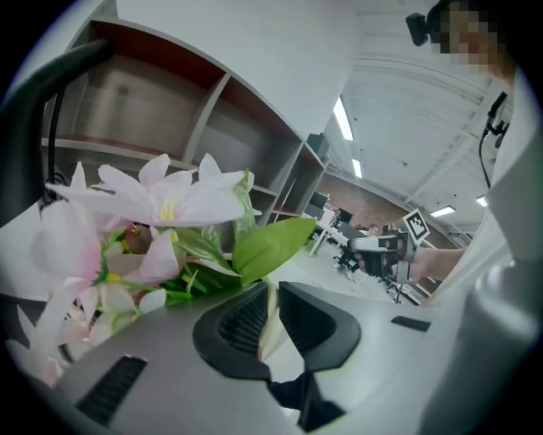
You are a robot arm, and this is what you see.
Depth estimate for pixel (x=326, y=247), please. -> About 3.66 metres
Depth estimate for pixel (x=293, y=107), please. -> About 0.45 metres
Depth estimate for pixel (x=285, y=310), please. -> About 0.09 metres
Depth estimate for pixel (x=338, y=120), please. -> About 1.61 metres
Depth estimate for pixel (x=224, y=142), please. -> About 0.36 metres
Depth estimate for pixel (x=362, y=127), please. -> About 1.93 metres
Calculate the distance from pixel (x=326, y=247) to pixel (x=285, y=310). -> About 4.01 metres
